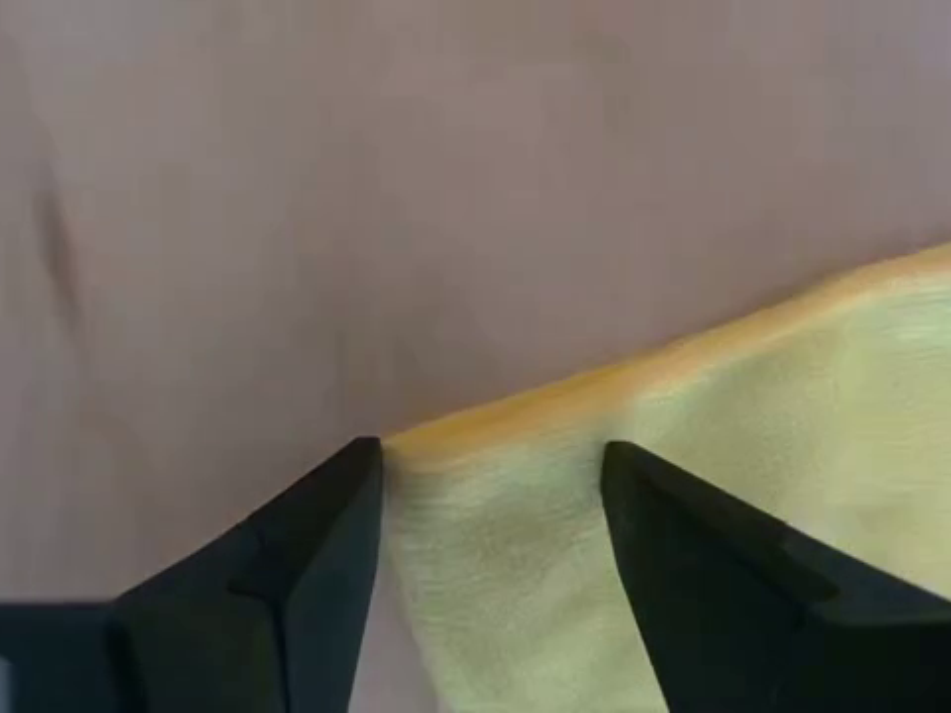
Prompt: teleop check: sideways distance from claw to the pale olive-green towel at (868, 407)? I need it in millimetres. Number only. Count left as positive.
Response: -71

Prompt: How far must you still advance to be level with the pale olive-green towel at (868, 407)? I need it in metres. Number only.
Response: 0.014

